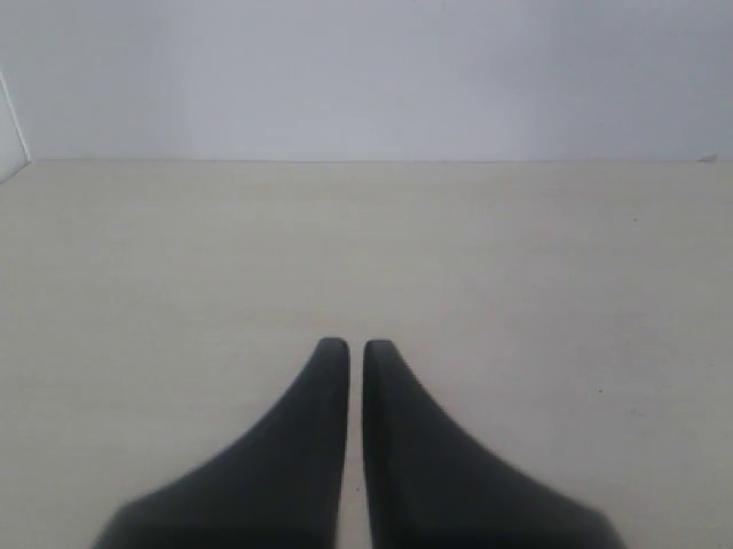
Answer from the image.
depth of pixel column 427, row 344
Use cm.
Its depth is about 40.4 centimetres.
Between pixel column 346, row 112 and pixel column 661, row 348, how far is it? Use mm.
Roughly 399 millimetres.
